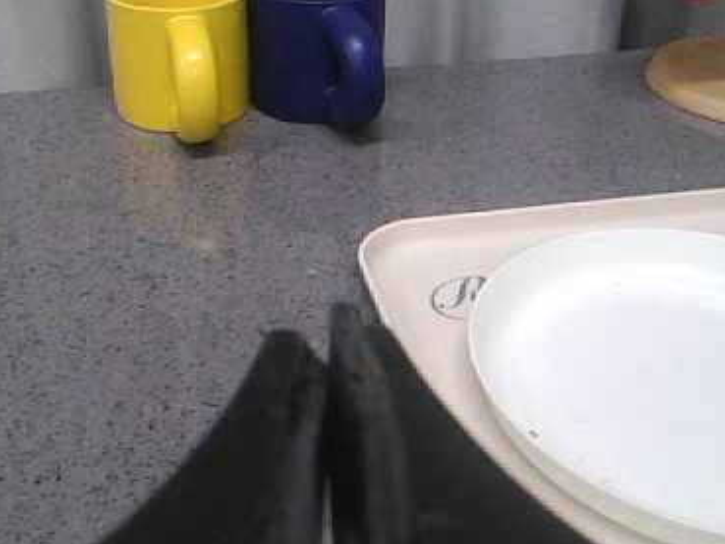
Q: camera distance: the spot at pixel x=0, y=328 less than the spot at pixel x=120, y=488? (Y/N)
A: N.
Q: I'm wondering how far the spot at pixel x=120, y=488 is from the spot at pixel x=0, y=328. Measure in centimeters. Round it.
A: ~12 cm
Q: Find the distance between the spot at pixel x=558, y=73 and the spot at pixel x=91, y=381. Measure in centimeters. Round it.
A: That's roughly 43 cm.
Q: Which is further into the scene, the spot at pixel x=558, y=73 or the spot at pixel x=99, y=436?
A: The spot at pixel x=558, y=73 is more distant.
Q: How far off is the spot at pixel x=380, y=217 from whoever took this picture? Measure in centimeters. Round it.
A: Roughly 51 cm.
